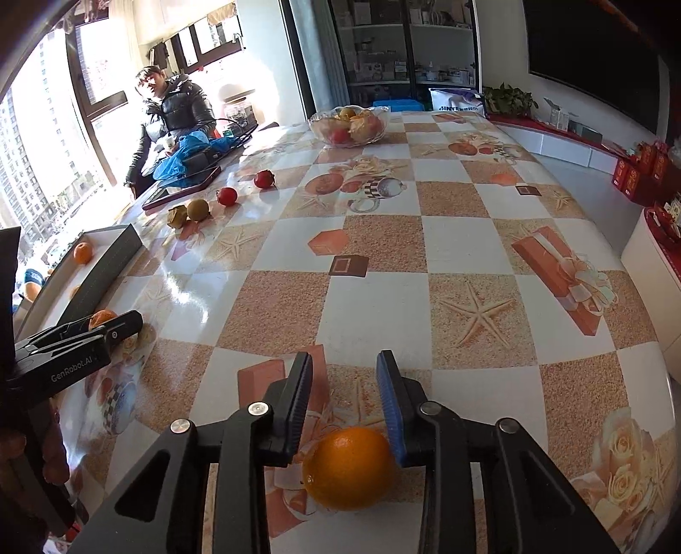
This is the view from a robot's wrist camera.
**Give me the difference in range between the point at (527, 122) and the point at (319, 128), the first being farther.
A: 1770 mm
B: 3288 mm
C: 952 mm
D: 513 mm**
C

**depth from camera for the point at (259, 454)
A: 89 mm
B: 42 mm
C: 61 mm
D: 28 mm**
C

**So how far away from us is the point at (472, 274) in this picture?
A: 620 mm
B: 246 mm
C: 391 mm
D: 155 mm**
D

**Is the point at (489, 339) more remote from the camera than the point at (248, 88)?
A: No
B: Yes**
A

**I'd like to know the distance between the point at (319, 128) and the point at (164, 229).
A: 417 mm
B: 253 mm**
B

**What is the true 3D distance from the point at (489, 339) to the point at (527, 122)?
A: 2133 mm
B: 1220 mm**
A

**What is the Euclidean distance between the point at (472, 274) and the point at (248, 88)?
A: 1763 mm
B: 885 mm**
A

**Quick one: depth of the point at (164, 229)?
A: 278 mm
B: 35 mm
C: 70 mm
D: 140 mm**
A

